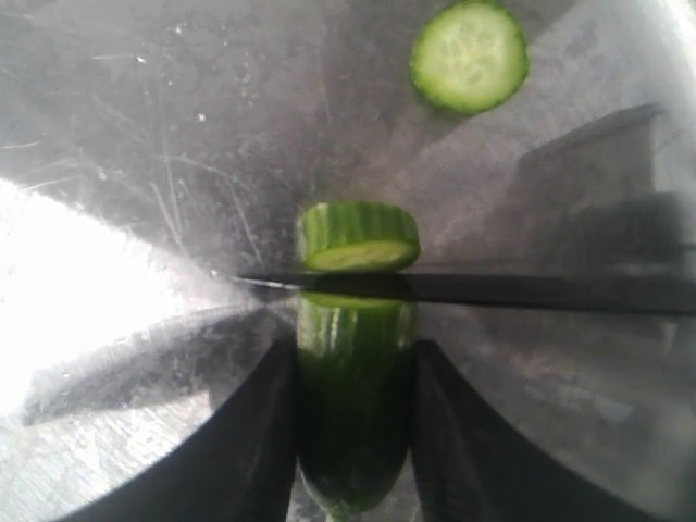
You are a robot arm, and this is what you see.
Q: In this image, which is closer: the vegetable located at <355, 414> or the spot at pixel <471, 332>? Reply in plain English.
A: The vegetable located at <355, 414> is in front.
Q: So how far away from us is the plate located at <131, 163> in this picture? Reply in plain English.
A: Depth: 11.4cm.
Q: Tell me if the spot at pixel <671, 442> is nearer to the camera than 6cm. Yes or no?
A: no
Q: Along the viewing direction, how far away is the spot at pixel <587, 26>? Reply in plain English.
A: That's 12.5cm.
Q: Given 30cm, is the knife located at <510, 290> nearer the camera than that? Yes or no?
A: yes
